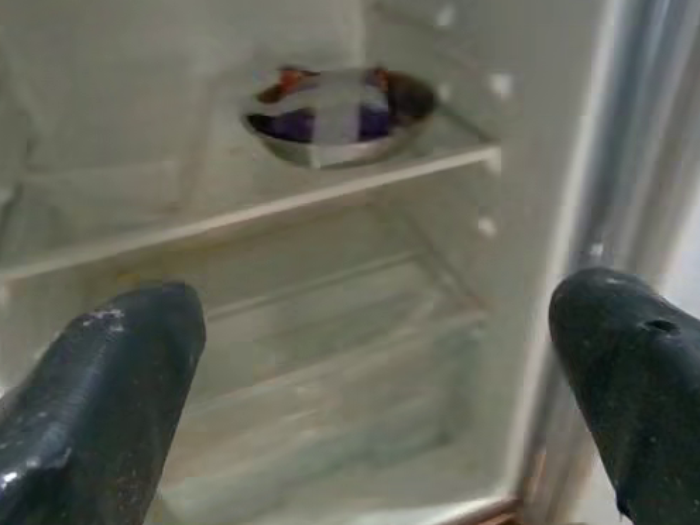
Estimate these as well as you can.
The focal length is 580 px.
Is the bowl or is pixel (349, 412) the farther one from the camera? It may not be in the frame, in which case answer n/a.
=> Pixel (349, 412).
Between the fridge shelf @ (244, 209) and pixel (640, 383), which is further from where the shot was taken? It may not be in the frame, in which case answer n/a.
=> The fridge shelf @ (244, 209).
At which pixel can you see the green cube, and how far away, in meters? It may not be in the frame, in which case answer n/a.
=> n/a
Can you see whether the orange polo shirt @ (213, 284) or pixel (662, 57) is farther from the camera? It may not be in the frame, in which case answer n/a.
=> n/a
